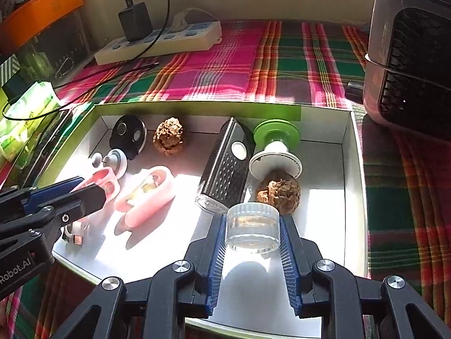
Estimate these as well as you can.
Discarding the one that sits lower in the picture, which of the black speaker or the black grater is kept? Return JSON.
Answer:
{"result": "the black speaker"}
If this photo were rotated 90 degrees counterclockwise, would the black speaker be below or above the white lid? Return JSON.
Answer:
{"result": "above"}
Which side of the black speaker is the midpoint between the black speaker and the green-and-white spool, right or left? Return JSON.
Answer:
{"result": "left"}
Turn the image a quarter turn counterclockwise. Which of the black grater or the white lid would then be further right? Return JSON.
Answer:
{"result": "the white lid"}
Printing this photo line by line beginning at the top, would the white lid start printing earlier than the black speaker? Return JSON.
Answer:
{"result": "no"}
